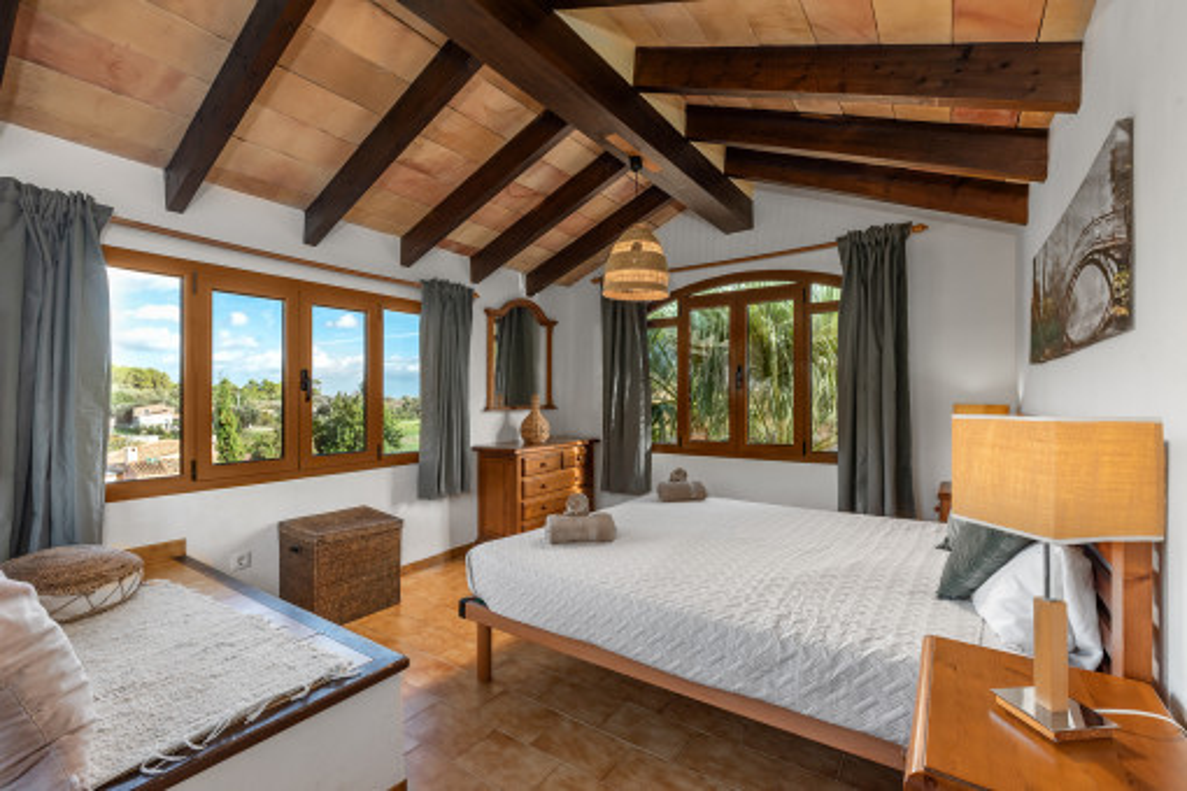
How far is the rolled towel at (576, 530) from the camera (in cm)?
254.1
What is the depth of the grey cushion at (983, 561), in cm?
176.9
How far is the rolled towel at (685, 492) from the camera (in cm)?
348.0
